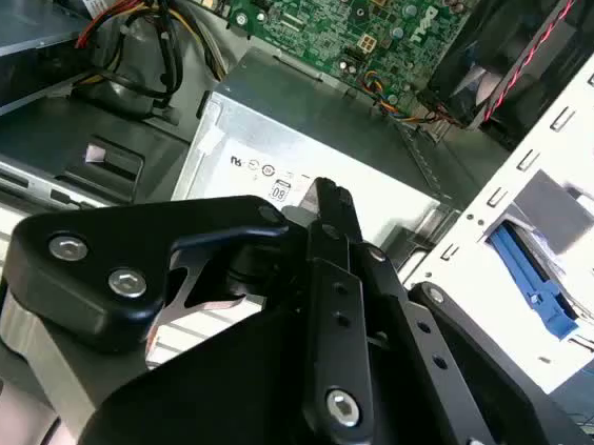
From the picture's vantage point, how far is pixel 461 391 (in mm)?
77

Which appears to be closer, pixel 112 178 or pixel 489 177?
pixel 489 177

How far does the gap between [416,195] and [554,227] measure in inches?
4.55

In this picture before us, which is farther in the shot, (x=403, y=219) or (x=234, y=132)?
(x=403, y=219)

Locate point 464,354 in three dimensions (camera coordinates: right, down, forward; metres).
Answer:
(0.042, 0.033, 0.102)

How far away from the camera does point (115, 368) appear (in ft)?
0.227

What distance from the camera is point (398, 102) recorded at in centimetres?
33.6

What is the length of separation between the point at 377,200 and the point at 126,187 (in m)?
0.136

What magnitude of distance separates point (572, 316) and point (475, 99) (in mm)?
160

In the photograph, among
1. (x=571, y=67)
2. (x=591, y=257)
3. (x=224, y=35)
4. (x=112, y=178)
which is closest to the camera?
(x=571, y=67)

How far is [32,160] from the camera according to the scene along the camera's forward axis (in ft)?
0.787

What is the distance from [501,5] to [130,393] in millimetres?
260

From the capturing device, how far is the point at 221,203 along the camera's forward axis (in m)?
0.109

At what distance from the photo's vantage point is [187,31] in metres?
0.315

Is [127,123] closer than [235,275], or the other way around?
[235,275]

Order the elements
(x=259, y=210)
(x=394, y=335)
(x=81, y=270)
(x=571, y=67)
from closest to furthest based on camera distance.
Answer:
(x=81, y=270), (x=394, y=335), (x=259, y=210), (x=571, y=67)

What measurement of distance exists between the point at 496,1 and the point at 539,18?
2.11 inches

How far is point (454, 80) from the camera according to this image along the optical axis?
0.252 meters

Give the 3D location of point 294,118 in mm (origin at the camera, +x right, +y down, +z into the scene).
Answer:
(-1, -55, 222)

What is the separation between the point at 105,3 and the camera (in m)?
0.272

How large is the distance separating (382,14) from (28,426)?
484mm

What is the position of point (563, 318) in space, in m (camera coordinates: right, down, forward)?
(0.172, 0.062, 0.265)

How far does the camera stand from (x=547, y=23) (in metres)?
0.173
